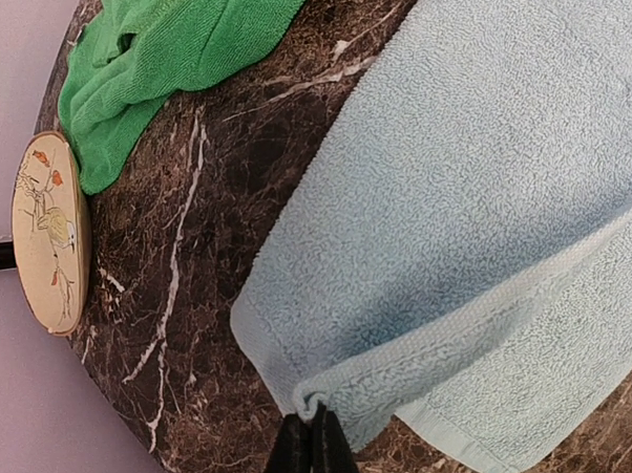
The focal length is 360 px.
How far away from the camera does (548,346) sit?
0.405 ft

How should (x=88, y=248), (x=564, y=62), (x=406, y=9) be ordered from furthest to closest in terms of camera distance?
(x=88, y=248) > (x=406, y=9) > (x=564, y=62)

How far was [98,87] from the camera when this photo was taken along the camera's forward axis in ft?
0.701

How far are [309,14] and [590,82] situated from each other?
0.457 ft

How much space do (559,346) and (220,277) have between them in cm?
17.7

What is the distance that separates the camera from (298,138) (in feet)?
0.568

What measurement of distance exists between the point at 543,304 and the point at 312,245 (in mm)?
106

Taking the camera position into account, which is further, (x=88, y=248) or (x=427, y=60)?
(x=88, y=248)

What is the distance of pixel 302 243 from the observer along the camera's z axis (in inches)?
6.77

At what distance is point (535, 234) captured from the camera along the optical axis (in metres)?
0.123

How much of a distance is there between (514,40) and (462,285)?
10.6 cm

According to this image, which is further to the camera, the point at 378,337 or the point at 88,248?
the point at 88,248

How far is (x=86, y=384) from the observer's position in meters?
0.332

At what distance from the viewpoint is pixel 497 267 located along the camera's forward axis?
0.432ft

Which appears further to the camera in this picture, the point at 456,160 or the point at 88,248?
the point at 88,248

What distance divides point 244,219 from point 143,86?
96 mm

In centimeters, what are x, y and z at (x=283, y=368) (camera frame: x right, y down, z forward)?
(-1.7, 7.0, 18.1)

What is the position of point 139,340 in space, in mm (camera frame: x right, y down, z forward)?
(-135, 80, 246)

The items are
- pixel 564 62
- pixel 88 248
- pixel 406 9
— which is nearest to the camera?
pixel 564 62

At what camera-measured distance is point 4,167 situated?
0.343 meters

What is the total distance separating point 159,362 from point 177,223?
10.7 cm

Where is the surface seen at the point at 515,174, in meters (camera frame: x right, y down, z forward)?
(0.079, -0.024, 0.125)

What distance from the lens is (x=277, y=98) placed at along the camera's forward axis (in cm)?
17.7
